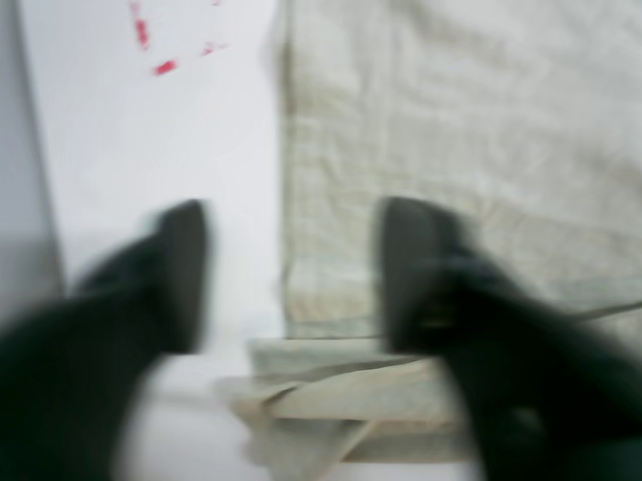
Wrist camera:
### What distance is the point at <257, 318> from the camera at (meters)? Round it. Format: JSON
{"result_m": 0.25}

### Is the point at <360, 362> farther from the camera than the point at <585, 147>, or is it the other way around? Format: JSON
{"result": "point at <360, 362>"}

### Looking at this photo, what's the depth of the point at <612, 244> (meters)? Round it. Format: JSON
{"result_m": 0.17}

